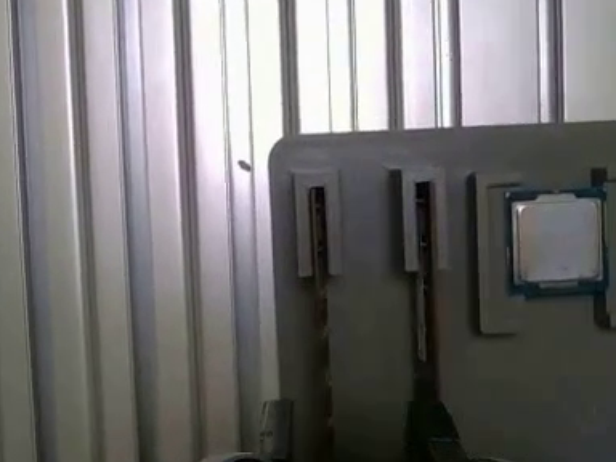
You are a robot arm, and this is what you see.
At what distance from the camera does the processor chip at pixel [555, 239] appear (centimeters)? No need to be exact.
Close to 23 centimeters.

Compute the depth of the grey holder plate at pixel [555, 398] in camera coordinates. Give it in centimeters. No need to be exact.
I'd estimate 24 centimeters.

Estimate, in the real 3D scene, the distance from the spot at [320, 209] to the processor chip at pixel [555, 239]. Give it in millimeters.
roughly 84 millimeters

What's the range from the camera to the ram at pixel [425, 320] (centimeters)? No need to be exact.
24 centimeters, roughly.

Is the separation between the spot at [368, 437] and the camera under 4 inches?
no

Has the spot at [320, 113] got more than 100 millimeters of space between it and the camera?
yes

